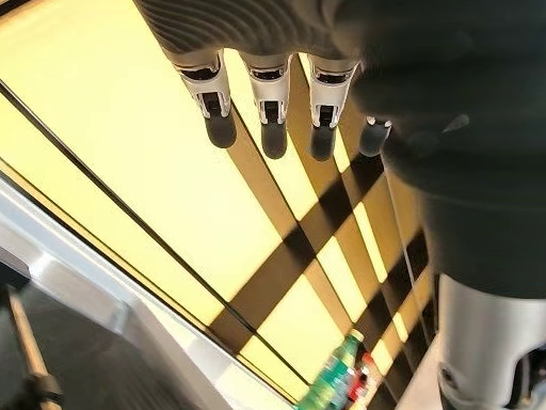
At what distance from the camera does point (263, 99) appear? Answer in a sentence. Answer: From the viewpoint of this photo, point (263, 99) is 15.4 centimetres away.
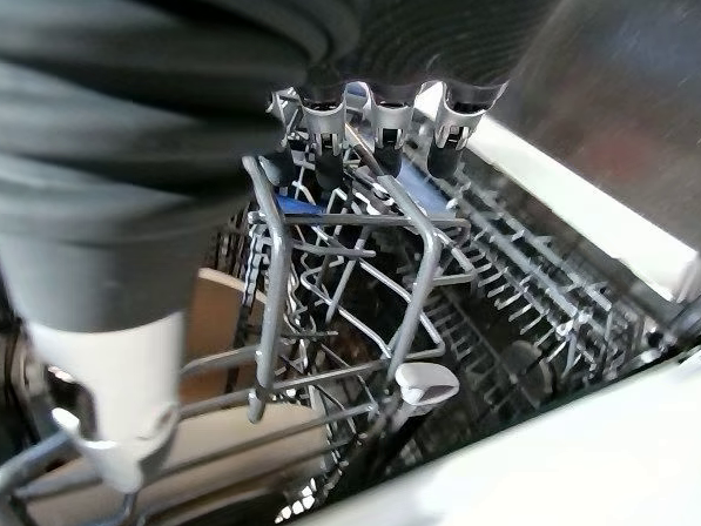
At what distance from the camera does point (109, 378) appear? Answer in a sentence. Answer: From the viewpoint of this photo, point (109, 378) is 7.6 centimetres away.
